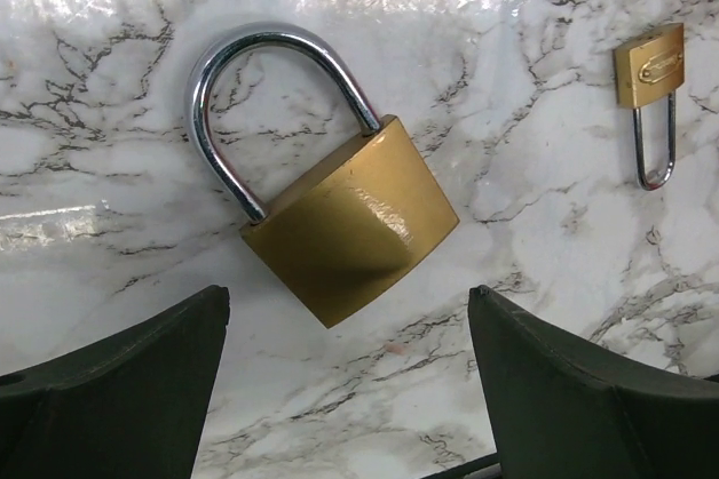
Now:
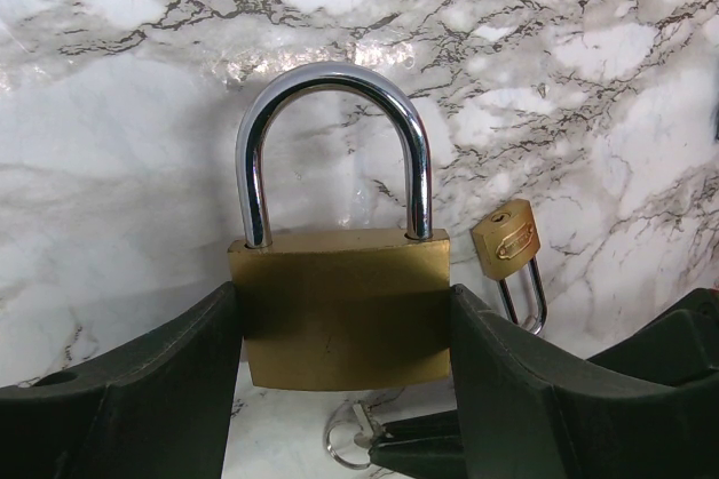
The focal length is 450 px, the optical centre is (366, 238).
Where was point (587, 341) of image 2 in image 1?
[704, 218]
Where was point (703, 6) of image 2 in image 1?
out of view
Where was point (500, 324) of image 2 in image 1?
on the gripper
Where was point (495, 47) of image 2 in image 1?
out of view
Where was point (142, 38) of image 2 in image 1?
out of view
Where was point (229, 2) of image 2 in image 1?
out of view
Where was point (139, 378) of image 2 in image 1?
on the gripper
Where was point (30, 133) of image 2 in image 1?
out of view
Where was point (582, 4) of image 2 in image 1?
out of view
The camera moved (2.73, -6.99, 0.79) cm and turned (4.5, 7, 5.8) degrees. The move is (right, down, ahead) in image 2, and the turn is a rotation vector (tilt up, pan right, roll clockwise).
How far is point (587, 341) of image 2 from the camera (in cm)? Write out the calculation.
Match in image 1: (704, 218)
Lens distortion: small
With the camera's turn undone = (704, 218) rotated by (-4.5, -7, -5.8) degrees = (622, 225)
Disparity in y = 225 - 341 = -116 px
Pixels from centre = 225 - 238 = -13 px
Depth = (focal length * move down - pixels from centre * move ahead) / disparity = (450 * (-6.99) - (-13) * 0.79) / (-116) = (-3145.5 - (-10.27)) / (-116) = -3135.23 / (-116) = 27.0 cm
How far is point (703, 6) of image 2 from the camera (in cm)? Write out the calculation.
Match in image 1: out of view, so can't triangulate
Estimated depth: about 24.5 cm
